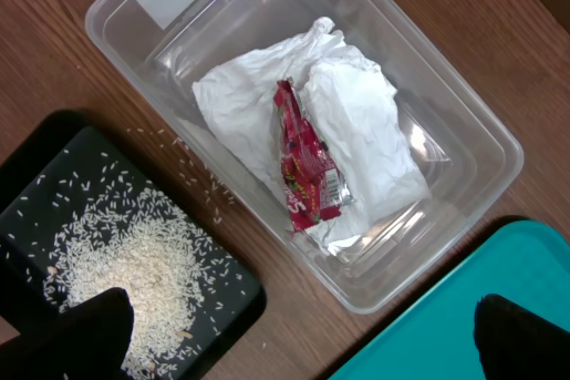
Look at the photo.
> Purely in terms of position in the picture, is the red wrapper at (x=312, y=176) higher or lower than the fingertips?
The red wrapper at (x=312, y=176) is higher in the picture.
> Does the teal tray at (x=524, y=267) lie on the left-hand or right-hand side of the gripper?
Looks like right.
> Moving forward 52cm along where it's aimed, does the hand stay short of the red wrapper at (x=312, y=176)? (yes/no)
No
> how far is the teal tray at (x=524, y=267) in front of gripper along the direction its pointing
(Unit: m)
0.233m more.
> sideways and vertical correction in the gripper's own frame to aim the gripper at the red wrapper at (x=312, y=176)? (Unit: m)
It's 0.006m to the right and 0.066m down in the gripper's frame.
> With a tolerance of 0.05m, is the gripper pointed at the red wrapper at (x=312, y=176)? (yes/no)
No
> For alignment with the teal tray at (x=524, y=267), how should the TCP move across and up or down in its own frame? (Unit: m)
The alignment correction needed for the teal tray at (x=524, y=267) in the tool frame is 0.234m to the right and 0.179m down.
